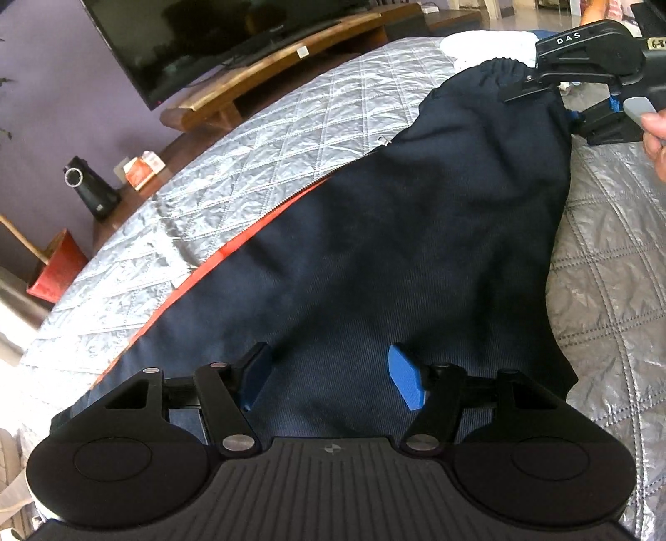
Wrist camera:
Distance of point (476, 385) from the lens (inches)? About 3.4 in.
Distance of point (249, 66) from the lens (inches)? About 31.3 in.
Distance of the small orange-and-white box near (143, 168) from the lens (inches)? About 32.9 in.
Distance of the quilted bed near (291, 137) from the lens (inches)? About 14.1 in.
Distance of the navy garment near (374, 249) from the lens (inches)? About 7.6 in.
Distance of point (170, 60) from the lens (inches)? About 27.6 in.
